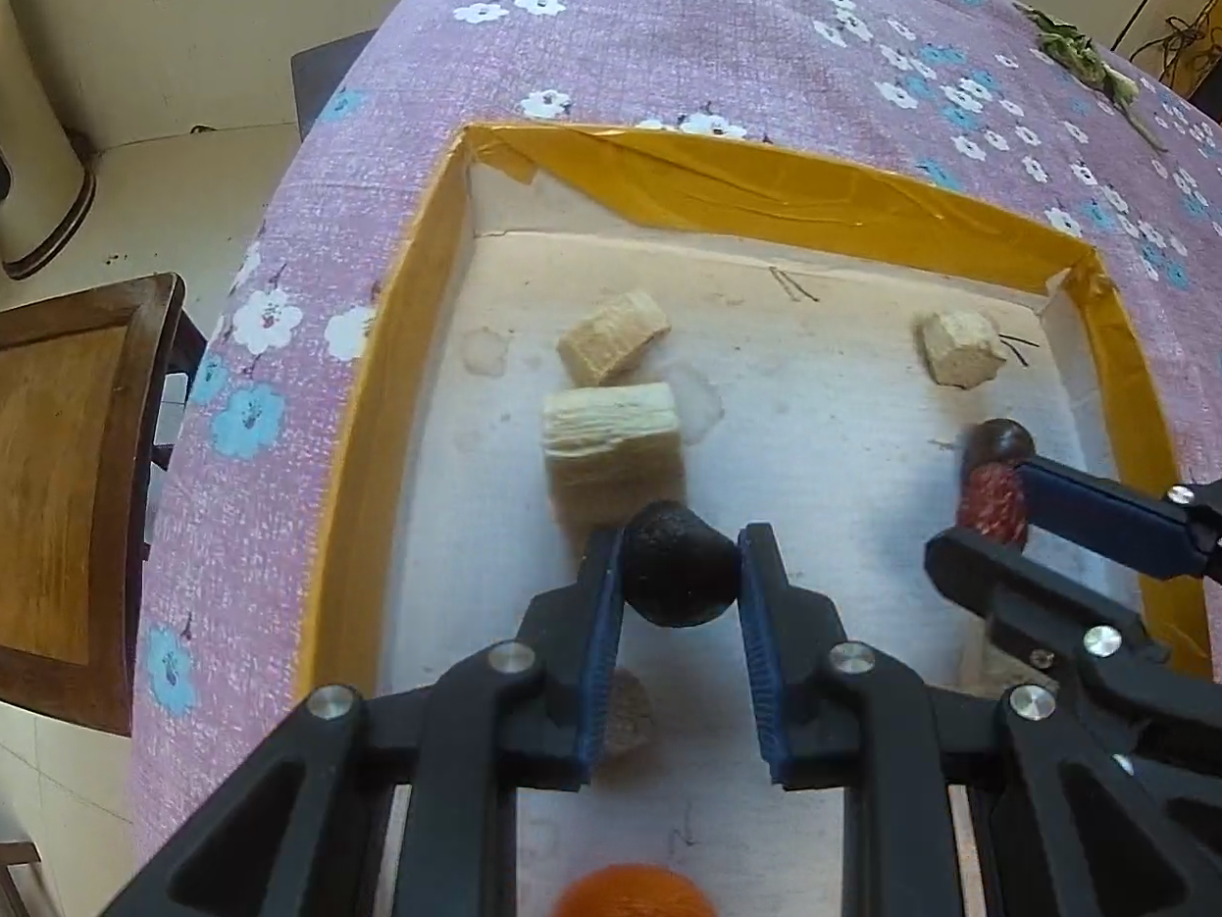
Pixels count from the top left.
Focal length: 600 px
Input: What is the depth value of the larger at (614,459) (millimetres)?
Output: Roughly 126 mm
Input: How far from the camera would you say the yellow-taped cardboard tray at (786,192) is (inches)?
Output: Roughly 7.0 in
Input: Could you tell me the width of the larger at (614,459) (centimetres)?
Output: Roughly 2.0 cm
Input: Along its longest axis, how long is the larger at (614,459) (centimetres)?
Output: Roughly 2.9 cm
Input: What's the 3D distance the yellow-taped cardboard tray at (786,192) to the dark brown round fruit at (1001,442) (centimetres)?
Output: Roughly 10.0 cm
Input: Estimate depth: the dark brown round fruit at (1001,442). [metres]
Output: Roughly 0.158 m
